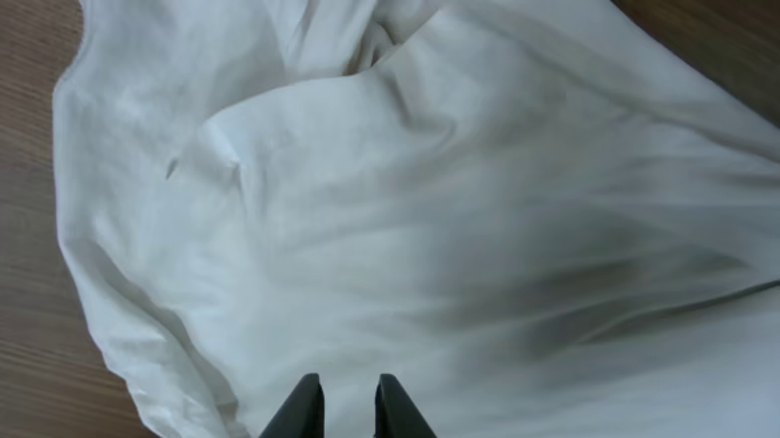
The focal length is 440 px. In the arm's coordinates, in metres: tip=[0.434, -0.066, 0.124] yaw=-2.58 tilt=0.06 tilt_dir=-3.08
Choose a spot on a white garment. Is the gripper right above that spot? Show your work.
White garment: at (469, 215)
Spot straight below the gripper: (337, 183)
Error right in the image ≈ 0.069 m
Error up in the image ≈ -0.018 m
Image right, in the arm's axes = (cos(yaw), sin(yaw)) = (cos(-2.58), sin(-2.58)) = (-0.846, -0.533)
Image up, in the arm's axes = (-sin(yaw), cos(yaw)) = (0.533, -0.846)
Move = error right * image right + error up * image up = 0.069 * (-0.846, -0.533) + (-0.018) * (0.533, -0.846) = (-0.068, -0.022) m
New position = tip + move = (0.434, -0.066) + (-0.068, -0.022) = (0.366, -0.088) m
Length of the move = sqrt((-0.068)^2 + (-0.022)^2) = 0.071 m
Lined up (within 0.02 m)? 0.071 >= 0.02, so no
